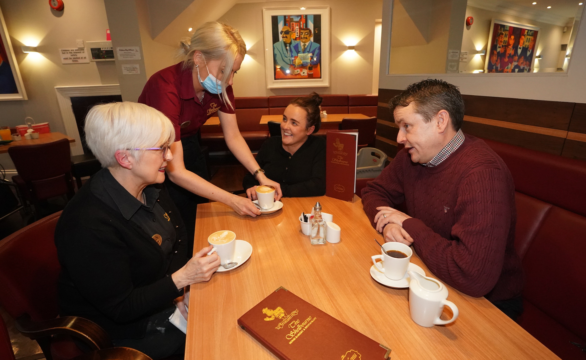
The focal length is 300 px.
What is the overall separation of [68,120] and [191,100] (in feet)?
16.1

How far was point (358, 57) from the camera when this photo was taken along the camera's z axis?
23.5 ft

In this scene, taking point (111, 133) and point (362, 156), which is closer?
point (111, 133)

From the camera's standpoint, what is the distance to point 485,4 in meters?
2.16

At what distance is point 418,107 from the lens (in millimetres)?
1269

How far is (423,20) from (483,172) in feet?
7.89

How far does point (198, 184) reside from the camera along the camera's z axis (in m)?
1.59

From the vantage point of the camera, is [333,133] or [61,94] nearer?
[333,133]

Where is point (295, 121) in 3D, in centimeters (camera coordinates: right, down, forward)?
(2, -41, 211)

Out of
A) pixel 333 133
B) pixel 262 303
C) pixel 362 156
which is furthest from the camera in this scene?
pixel 362 156

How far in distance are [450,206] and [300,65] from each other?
20.9 ft

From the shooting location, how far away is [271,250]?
1265 mm

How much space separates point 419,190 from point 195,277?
1062 millimetres

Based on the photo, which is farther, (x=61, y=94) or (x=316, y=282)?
(x=61, y=94)

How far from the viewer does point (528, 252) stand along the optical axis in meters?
1.42

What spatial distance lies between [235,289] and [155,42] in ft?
15.8

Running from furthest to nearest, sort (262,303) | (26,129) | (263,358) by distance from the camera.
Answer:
(26,129), (262,303), (263,358)

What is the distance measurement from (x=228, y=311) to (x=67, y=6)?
6.15 meters

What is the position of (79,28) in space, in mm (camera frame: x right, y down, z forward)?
(-3544, -2517, 4957)

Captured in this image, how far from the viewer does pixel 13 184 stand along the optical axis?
352cm

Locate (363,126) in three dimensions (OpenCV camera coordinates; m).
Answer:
(1.10, -0.83, 4.68)

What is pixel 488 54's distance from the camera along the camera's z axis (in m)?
1.99

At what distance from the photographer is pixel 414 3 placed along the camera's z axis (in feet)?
9.34
